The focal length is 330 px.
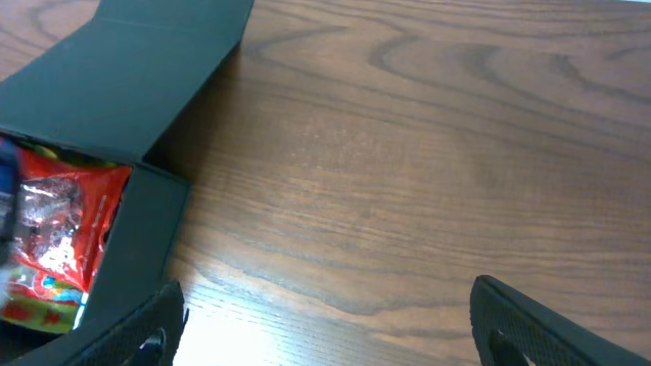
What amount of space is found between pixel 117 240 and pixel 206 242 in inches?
3.23

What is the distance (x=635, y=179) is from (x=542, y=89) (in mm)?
105

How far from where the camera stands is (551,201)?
0.283 m

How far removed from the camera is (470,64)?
317mm

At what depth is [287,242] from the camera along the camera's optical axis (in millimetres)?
310

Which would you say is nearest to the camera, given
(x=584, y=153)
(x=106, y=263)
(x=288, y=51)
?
(x=106, y=263)

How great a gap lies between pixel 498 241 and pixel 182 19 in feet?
1.327

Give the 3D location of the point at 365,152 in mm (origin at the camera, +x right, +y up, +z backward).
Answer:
(38, 29, -316)

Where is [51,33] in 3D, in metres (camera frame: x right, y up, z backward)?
(-0.343, 0.187, -0.406)

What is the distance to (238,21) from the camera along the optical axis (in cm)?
36.6

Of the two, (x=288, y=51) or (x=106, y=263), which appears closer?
(x=106, y=263)

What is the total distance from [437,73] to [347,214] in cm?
16.2

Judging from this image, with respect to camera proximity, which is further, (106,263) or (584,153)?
(584,153)

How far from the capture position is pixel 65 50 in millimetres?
358

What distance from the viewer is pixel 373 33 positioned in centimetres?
34.0

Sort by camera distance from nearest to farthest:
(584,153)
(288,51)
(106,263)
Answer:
1. (106,263)
2. (584,153)
3. (288,51)

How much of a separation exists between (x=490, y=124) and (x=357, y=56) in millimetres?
144

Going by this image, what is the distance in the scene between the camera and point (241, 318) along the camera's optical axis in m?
0.302

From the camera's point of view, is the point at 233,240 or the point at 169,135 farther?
the point at 169,135

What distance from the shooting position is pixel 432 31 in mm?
330

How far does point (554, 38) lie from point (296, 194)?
0.284 meters

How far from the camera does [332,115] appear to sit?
0.328 metres

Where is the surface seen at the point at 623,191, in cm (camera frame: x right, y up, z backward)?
(24.8, -0.7, -27.6)
